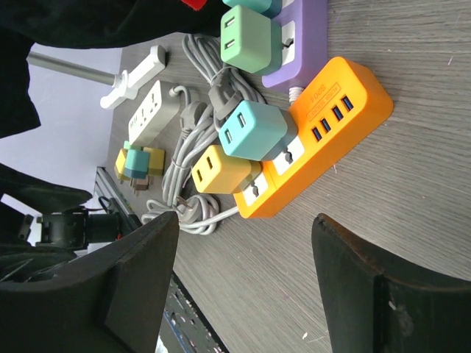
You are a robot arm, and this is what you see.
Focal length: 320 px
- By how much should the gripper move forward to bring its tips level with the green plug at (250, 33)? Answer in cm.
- about 15.7 cm
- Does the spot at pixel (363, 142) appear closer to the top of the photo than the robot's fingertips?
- yes
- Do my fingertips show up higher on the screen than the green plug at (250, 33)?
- no
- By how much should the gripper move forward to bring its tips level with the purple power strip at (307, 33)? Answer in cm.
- about 16.7 cm
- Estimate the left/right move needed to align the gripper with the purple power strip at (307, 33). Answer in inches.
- 1.9 in to the right
